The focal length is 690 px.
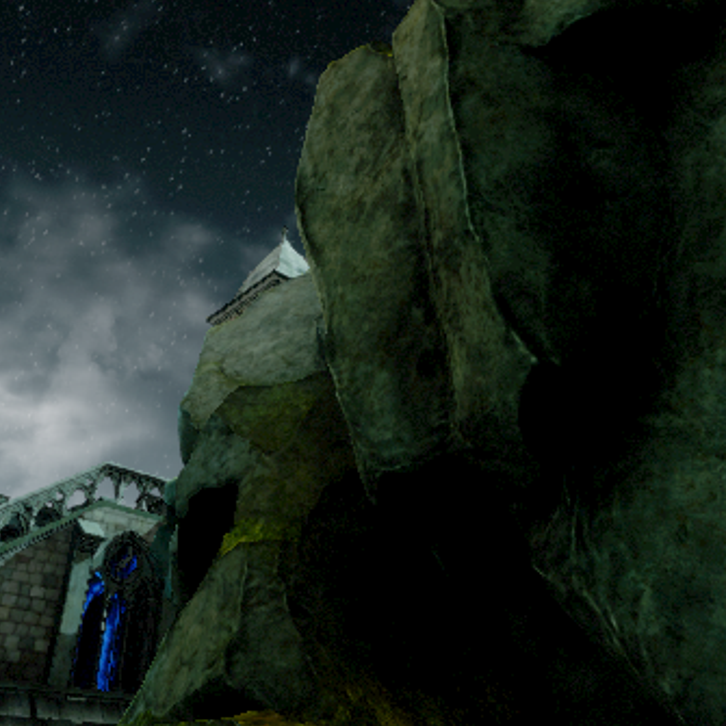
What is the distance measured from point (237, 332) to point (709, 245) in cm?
1101

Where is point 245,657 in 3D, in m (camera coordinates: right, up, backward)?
(-0.98, -2.35, -5.99)

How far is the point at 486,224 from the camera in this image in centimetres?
501

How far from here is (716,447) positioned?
448 centimetres

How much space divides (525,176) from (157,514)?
846 inches

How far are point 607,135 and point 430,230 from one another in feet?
5.28

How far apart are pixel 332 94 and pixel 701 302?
16.3 ft

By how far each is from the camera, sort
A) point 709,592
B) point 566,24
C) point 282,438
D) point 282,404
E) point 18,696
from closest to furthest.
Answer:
1. point 709,592
2. point 566,24
3. point 282,438
4. point 282,404
5. point 18,696

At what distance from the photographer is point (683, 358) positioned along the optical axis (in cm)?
480

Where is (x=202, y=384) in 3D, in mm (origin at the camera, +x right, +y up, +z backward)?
(-3211, -359, -13763)

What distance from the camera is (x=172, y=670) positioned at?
255 inches

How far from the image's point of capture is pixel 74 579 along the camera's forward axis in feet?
68.7

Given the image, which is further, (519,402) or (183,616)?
(183,616)

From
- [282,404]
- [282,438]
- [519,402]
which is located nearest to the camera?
[519,402]

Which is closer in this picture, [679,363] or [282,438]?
[679,363]

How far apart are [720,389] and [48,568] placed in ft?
68.3

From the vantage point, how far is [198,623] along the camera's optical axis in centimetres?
652

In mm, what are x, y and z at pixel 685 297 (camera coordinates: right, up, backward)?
(2225, 485, -4938)

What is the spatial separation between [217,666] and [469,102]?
5.10 metres

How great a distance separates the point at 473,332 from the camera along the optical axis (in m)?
5.05

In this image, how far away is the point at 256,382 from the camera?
13.4 metres

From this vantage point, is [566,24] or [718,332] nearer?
[718,332]

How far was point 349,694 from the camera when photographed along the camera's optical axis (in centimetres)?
580
